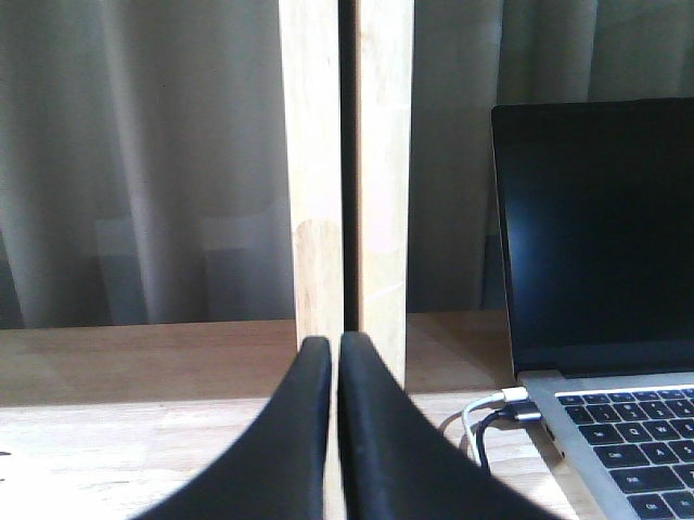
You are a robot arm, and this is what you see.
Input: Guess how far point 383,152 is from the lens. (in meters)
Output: Point 383,152 sits about 0.187 m away.
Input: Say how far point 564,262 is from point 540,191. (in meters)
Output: About 0.060 m.
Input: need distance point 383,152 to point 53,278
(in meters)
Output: Estimated: 0.514 m.
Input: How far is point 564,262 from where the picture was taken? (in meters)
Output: I'd estimate 0.428 m.
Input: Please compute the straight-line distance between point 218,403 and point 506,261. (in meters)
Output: Estimated: 0.250 m.
